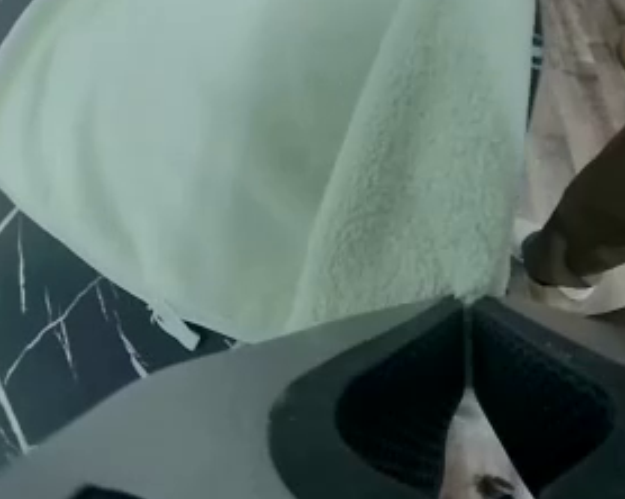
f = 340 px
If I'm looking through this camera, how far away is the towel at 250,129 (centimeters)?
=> 17.2 centimeters
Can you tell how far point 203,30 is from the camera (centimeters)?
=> 20.4 centimeters
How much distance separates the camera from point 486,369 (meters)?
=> 0.101 meters
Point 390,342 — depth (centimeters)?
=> 8.7 centimeters
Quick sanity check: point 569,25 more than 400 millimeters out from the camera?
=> yes
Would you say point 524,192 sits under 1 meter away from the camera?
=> yes
